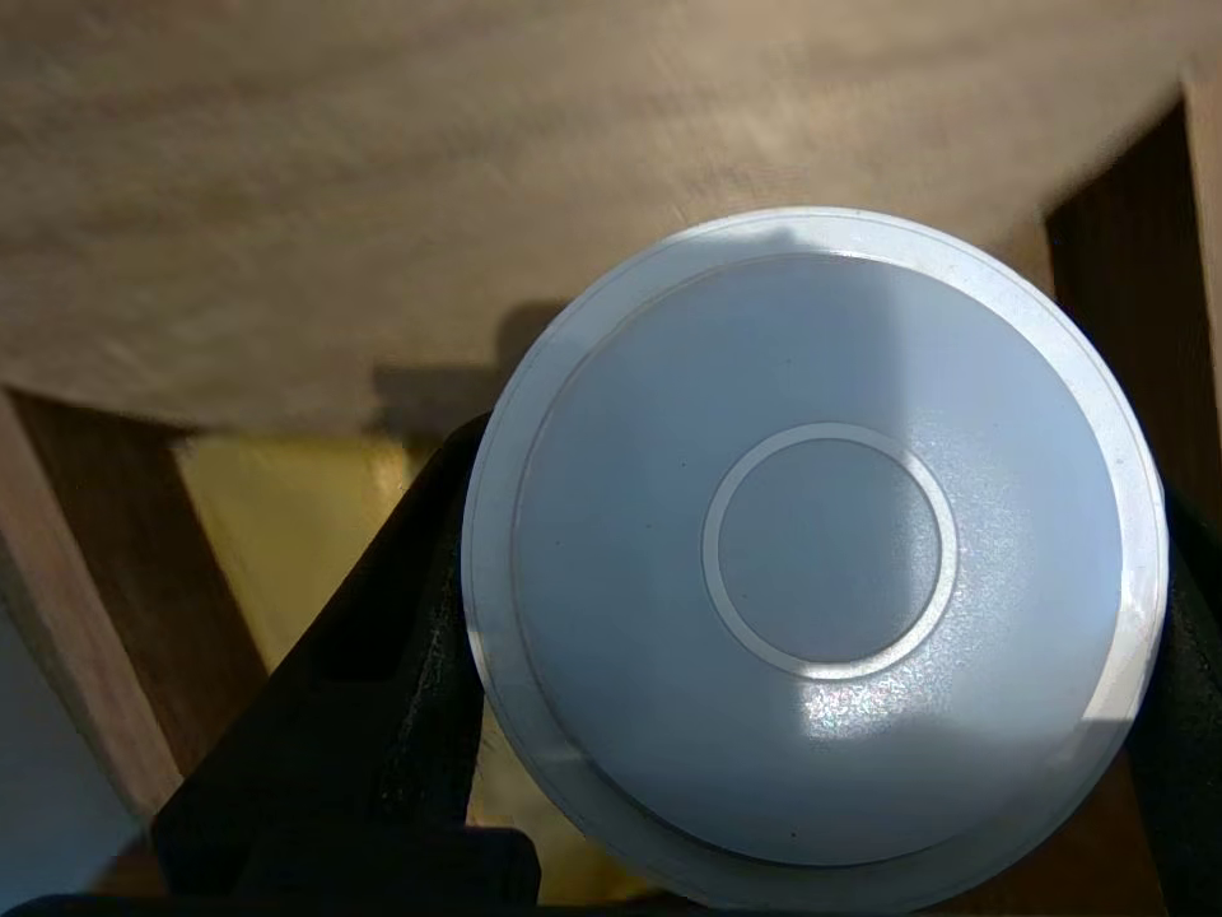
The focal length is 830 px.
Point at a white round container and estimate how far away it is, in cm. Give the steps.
Pixel: (815, 539)
Edges: (461, 558), (1166, 558)
Apparent span = 1166 - 461 = 705 px
Physical span ≈ 6.6 cm
Distance from the camera = focal length × physical span / apparent span = 830 × 6.6 / 705 = 7.8 cm
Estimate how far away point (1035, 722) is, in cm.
7.5
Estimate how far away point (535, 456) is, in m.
0.076
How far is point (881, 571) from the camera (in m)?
0.074
